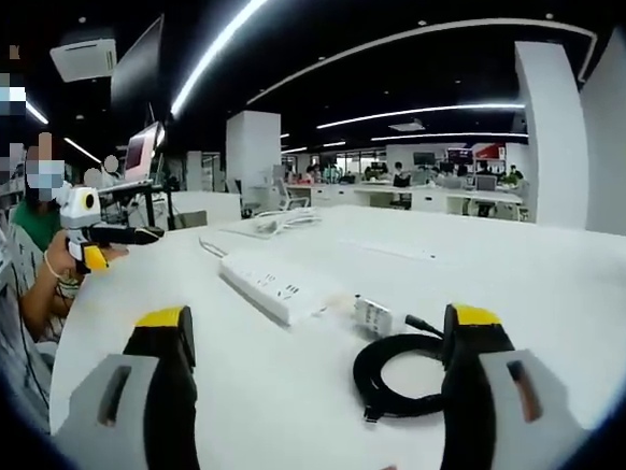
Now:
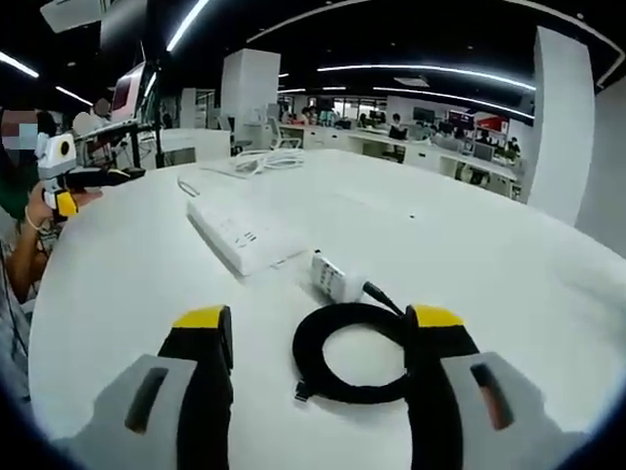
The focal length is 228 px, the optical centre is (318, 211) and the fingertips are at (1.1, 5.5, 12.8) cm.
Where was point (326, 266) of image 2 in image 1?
[370, 306]
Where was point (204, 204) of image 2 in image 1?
[235, 264]
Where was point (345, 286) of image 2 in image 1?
[392, 321]
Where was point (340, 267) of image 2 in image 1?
[383, 305]
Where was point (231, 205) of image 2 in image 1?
[263, 263]
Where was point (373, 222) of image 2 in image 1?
[399, 266]
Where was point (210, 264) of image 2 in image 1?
[252, 317]
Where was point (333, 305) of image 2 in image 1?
[382, 339]
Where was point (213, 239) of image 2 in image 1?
[252, 295]
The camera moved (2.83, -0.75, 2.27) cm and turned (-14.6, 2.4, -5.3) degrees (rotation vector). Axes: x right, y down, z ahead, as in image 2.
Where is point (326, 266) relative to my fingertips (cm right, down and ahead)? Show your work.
In image 1: (370, 306)
Lens distortion: too large to triangulate
Depth ≈ 19.8 cm
Right of the camera = (x - centre x) * depth / focal length = (326 - 318) * 19.8 / 228 = 0.7 cm
Down from the camera = (y - centre y) * depth / focal length = (266 - 211) * 19.8 / 228 = 4.8 cm
Offset = (right, down, depth) - fingertips = (0.7, 4.8, 19.8) - (1.1, 5.5, 12.8) = (-0.4, -0.7, 7.0) cm
Would the fingertips close on that exact spot? no
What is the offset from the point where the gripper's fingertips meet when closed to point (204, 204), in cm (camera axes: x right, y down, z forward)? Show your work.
In image 1: (235, 264)
Lens distortion: too large to triangulate
Depth ≈ 31.2 cm
Right of the camera ≈ -17.1 cm
Down from the camera ≈ -1.0 cm
Offset = (right, down, depth) - fingertips = (-17.1, -1.0, 31.2) - (1.1, 5.5, 12.8) = (-18.2, -6.5, 18.4) cm
Would the fingertips close on that exact spot? no
